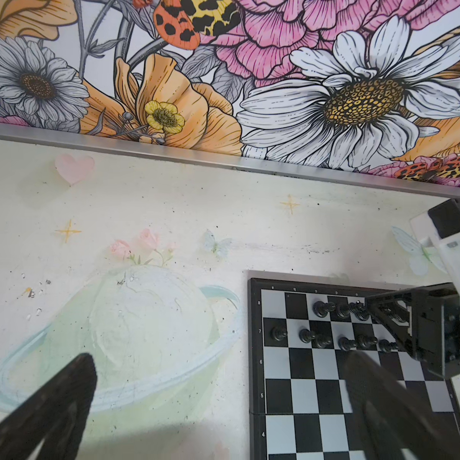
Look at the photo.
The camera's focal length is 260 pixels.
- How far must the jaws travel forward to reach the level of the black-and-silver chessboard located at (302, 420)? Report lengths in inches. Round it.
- 4in.
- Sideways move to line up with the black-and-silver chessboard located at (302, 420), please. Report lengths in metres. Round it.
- Right 0.09m.
